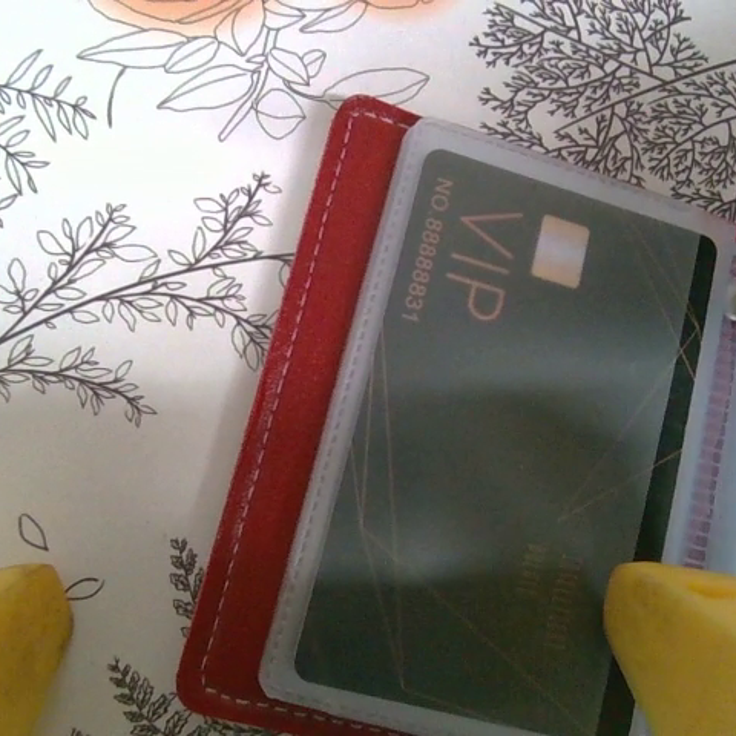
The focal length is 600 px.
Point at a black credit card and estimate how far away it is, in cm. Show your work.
Position in the image: (514, 459)
Edges: (360, 412), (671, 492)
Apparent size = sqrt((671 - 360)**2 + (492 - 412)**2) = 321 px
True size ~ 5.3 cm
Depth = focal length * true size / apparent size = 600 * 5.3 / 321 = 9.9 cm
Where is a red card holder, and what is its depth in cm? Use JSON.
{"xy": [218, 686], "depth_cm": 9.0}
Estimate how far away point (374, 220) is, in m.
0.101
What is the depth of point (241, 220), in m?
0.107
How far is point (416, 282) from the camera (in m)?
0.096
